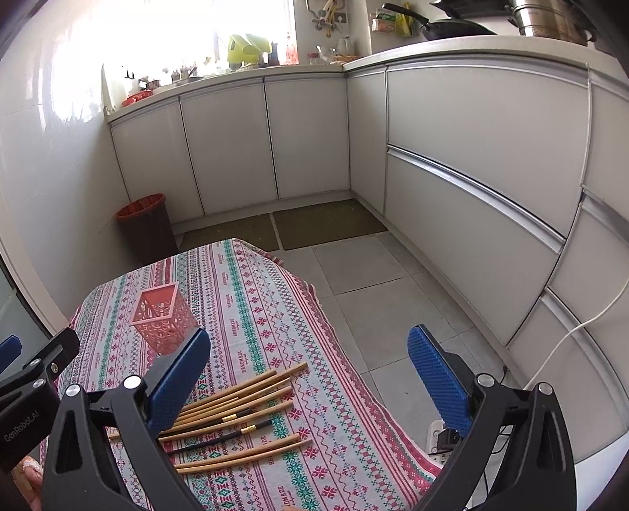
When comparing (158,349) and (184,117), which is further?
(184,117)

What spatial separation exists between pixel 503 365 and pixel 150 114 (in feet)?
5.605

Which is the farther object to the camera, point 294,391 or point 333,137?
point 333,137

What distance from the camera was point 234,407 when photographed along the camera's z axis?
278mm

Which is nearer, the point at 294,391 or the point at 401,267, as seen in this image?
the point at 294,391

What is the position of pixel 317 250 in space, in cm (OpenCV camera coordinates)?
(1.4, -2.0, 104.7)

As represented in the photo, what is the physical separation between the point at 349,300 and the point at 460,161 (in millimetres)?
549

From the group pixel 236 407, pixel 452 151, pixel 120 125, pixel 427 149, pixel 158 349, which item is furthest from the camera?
pixel 120 125

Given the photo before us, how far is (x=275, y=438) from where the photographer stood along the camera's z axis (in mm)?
243

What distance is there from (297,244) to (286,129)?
0.581 metres

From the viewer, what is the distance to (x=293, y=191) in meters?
1.315

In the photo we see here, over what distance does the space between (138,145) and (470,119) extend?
136.2cm

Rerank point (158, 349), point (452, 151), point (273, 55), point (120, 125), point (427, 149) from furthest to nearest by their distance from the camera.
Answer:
point (273, 55), point (120, 125), point (427, 149), point (452, 151), point (158, 349)

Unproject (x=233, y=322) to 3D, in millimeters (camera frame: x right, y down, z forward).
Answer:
(-142, 117, 409)

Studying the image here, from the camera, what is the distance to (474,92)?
1.313ft

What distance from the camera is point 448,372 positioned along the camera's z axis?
7.3 cm

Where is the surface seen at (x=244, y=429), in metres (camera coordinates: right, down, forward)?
(-0.089, 0.221, 0.249)

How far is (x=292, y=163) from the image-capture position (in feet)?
3.998

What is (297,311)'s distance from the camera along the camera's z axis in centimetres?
42.5

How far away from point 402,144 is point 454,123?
282 mm

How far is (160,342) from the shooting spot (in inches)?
12.28

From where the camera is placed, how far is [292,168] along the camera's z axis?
4.054 feet

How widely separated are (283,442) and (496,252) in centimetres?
59.8
